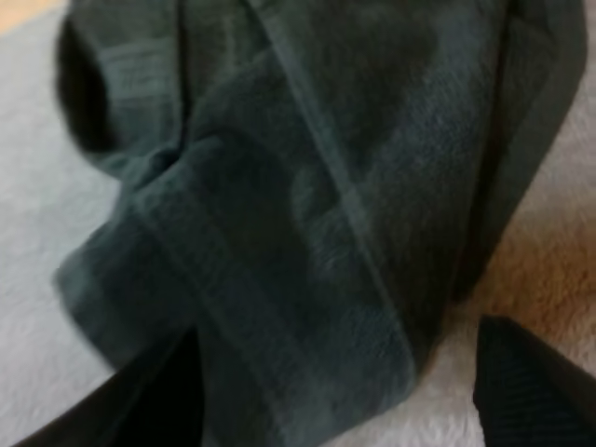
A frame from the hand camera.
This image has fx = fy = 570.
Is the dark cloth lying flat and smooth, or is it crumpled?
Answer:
Crumpled, with folds
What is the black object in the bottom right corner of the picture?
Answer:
A gripper finger
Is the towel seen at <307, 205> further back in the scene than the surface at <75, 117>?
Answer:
no
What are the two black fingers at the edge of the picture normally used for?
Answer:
They are used to grip and hold objects.
